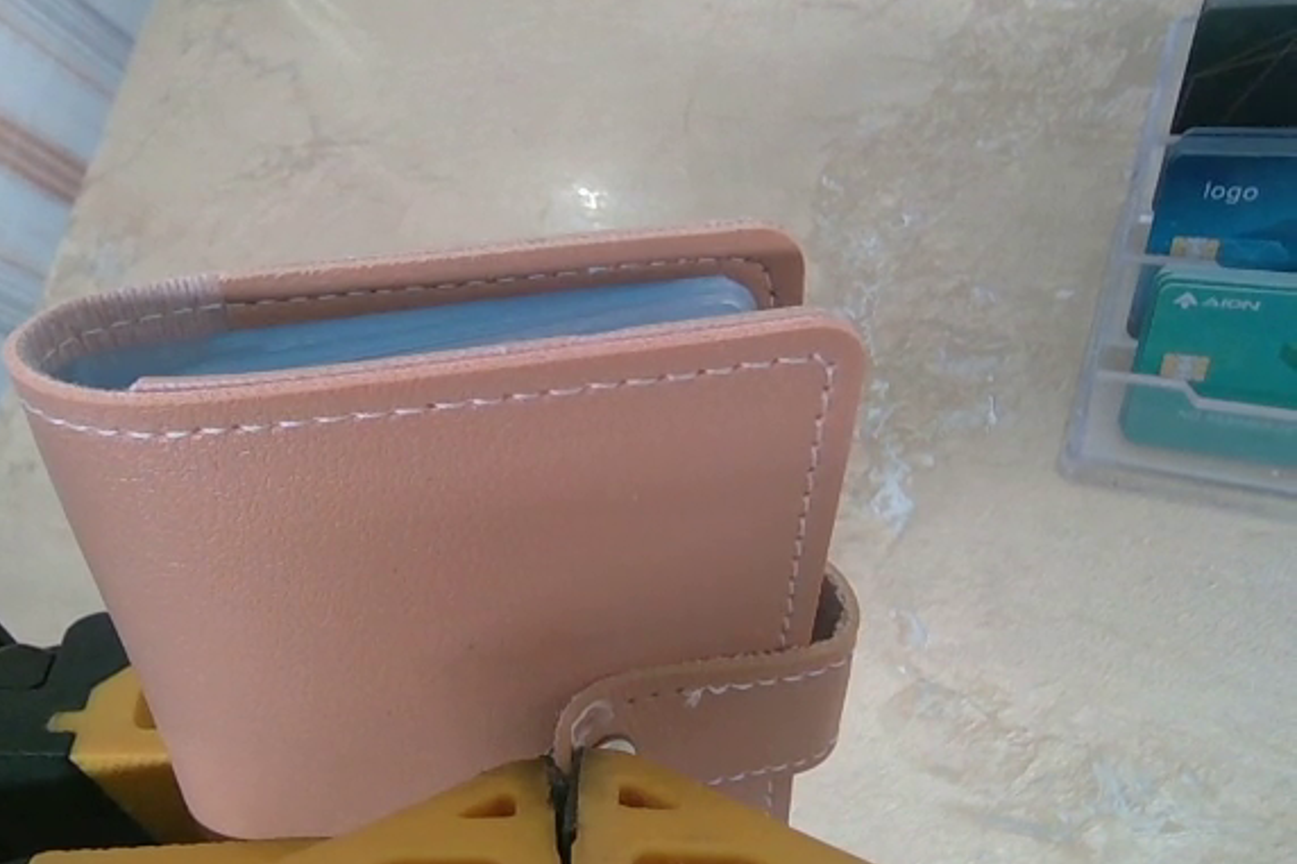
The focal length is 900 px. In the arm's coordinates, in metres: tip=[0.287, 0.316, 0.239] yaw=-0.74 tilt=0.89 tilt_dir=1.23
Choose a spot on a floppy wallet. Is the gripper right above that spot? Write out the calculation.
Floppy wallet: pixel (397, 574)
Spot straight below the gripper: (881, 791)
Error right in the picture ≈ -0.005 m
Error up in the picture ≈ 0.020 m
Picture right, in the arm's axes = (cos(yaw), sin(yaw)) = (cos(-0.74), sin(-0.74)) = (0.738, -0.674)
Picture up, in the arm's axes = (-sin(yaw), cos(yaw)) = (0.674, 0.738)
Move = error right × picture right + error up × picture up = -0.005 × (0.738, -0.674) + 0.020 × (0.674, 0.738) = (0.010, 0.018) m
Goal = tip + move = (0.287, 0.316) + (0.010, 0.018) = (0.297, 0.334) m
Length of the move = √(0.010² + 0.018²) = 0.021 m
Lined up (within 0.02 m)? 0.021 ≥ 0.02, so no
